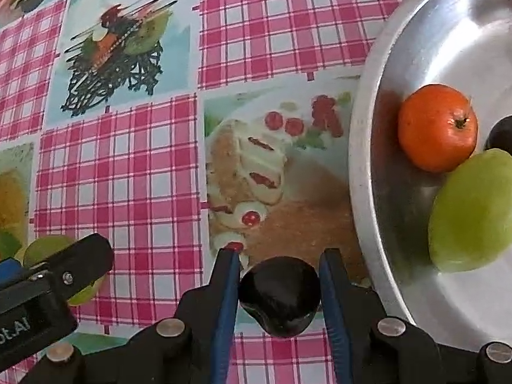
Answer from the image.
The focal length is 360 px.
Query: Give me the depth of the dark plum located at (278, 290). In m, please. No need to be exact.
Result: About 0.11 meters
Query: From this photo, how wide is the dark plum located at (278, 290) (m)? No need to be exact.
Result: About 0.03 meters
